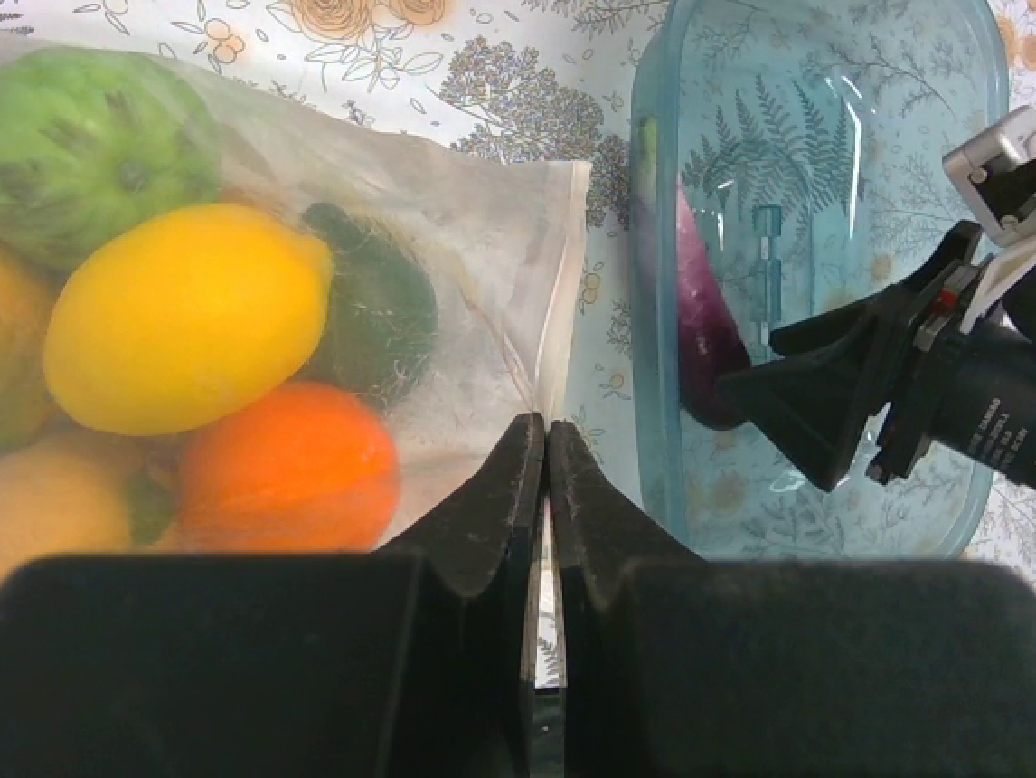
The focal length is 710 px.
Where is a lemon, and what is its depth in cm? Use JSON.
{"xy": [194, 312], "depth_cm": 21.6}
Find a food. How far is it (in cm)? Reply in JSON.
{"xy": [295, 474], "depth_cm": 25.1}
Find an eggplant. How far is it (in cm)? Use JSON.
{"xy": [713, 351], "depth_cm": 37.8}
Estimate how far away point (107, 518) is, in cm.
23.7
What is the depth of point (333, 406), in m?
0.268
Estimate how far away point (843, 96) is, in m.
0.462
